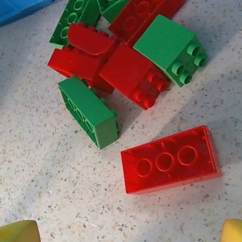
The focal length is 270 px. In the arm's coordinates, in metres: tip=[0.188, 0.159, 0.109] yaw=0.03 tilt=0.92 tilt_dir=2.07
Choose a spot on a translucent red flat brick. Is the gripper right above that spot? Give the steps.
Translucent red flat brick: at (171, 159)
Going straight down, the gripper lands at: (208, 229)
Error right in the image ≈ -0.015 m
Error up in the image ≈ 0.045 m
Image right, in the arm's axes = (cos(yaw), sin(yaw)) = (cos(0.03), sin(0.03)) = (1.000, 0.030)
Image up, in the arm's axes = (-sin(yaw), cos(yaw)) = (-0.030, 1.000)
Move = error right × image right + error up × image up = -0.015 × (1.000, 0.030) + 0.045 × (-0.030, 1.000) = (-0.016, 0.045) m
Target = tip + move = (0.188, 0.159) + (-0.016, 0.045) = (0.172, 0.204) m
Length of the move = √((-0.016)² + 0.045²) = 0.048 m
Lined up (within 0.02 m)? 0.048 ≥ 0.02, so no
